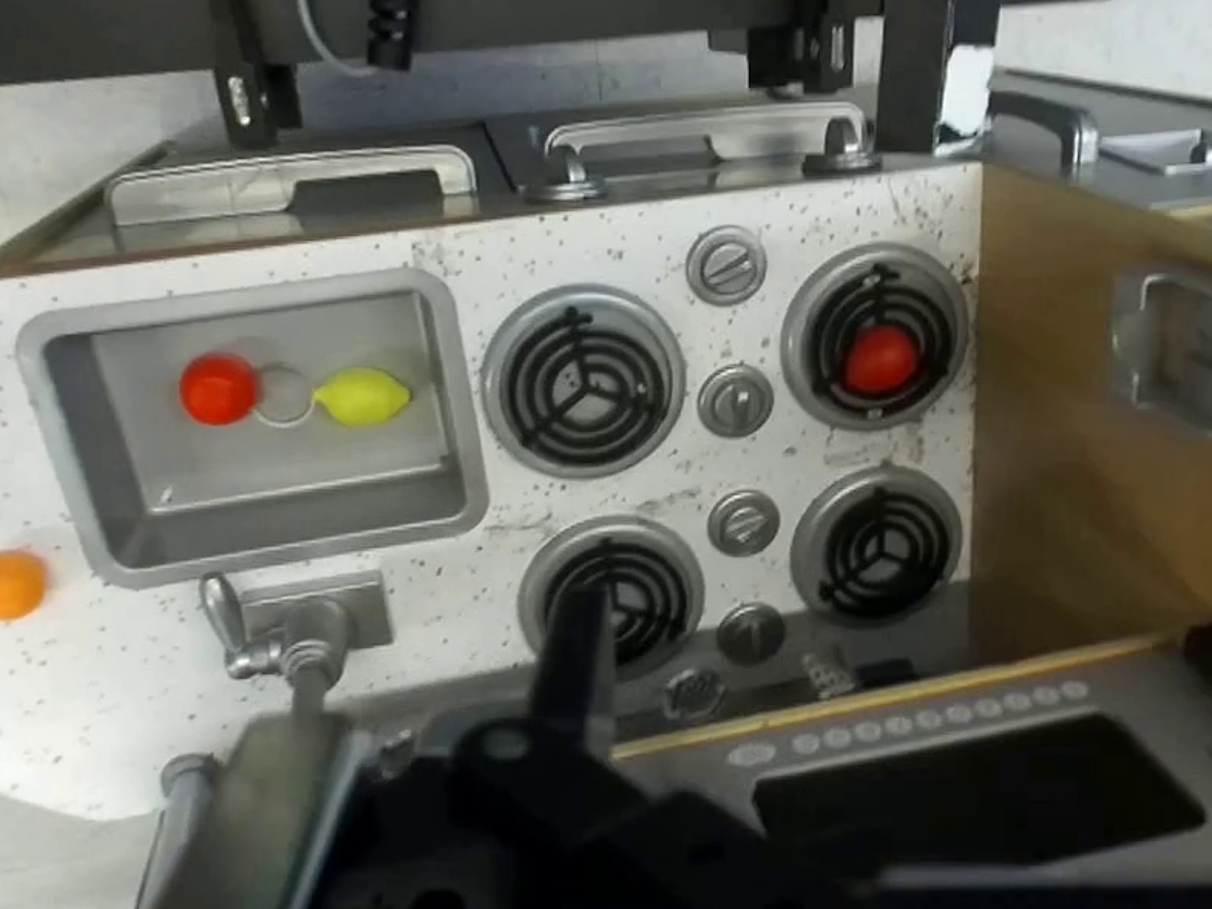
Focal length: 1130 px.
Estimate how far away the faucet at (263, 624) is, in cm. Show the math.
True span ≈ 9.9 cm
Endpoints: (199, 587), (341, 669)
Apparent span = √((341 − 199)² + (669 − 587)²) = 164 px
Distance = focal length × true span ÷ apparent span = 1130 × 9.9 ÷ 164 = 68.2 cm
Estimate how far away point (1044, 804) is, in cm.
49.7
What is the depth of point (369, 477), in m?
0.79
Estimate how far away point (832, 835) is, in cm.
48.9
